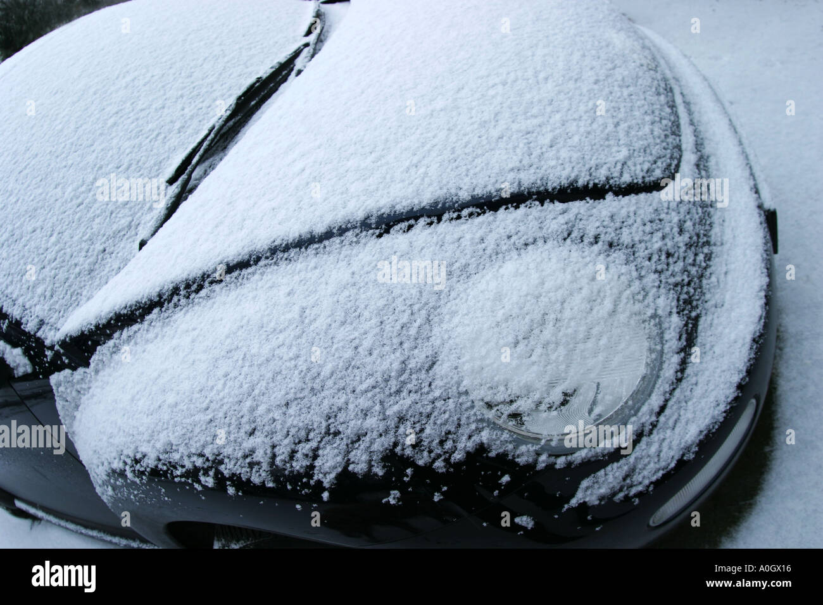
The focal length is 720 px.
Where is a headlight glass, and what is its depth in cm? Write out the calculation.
Pixel: (559, 344)
Edge pixels: (457, 339), (661, 345)
Size in pixels = √((661 − 457)² + (345 − 339)²) = 204 px
True size ≈ 27.0 cm
Depth = focal length × true size ÷ size in pixels = 720 × 27.0 ÷ 204 = 95.3 cm
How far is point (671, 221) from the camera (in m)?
1.07
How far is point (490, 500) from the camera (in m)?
0.93
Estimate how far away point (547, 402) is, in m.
0.93
